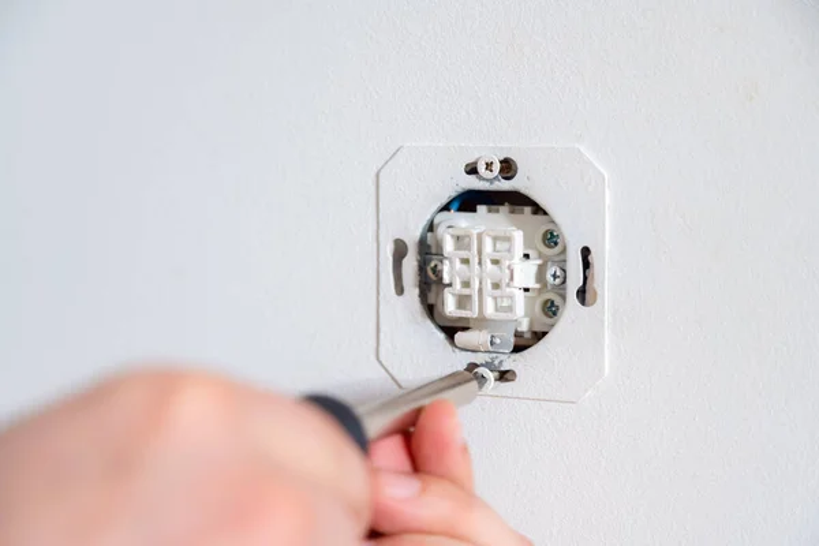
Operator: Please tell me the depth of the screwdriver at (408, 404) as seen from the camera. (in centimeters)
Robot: The screwdriver at (408, 404) sits about 39.1 centimeters away.
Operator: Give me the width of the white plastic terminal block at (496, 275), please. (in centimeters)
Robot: That'd be about 4.0 centimeters.
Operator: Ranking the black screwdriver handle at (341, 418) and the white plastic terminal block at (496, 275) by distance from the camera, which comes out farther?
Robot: It's the white plastic terminal block.
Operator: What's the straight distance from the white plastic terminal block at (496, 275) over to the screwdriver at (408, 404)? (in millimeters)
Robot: Straight line: 60 millimeters.
